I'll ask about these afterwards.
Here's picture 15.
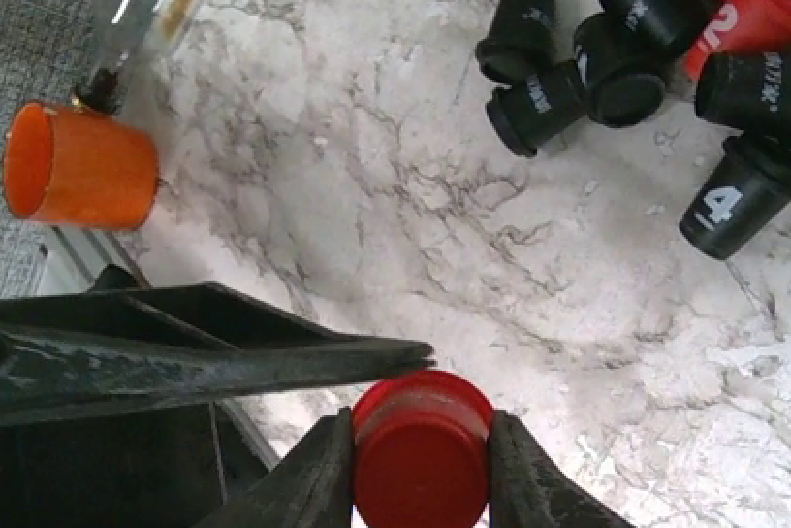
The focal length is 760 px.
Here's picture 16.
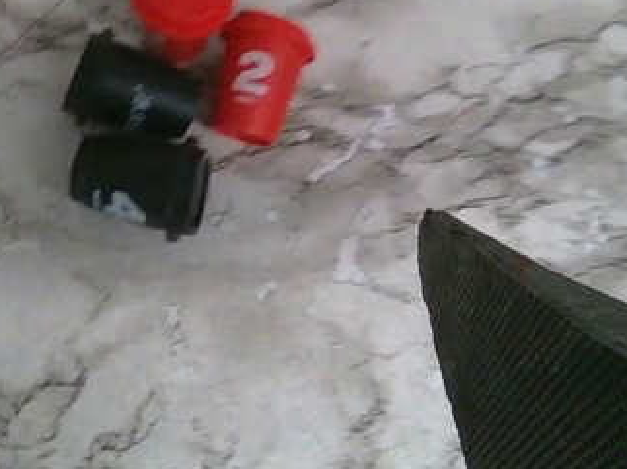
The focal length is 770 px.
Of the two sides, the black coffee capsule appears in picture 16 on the left.
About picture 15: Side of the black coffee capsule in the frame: right.
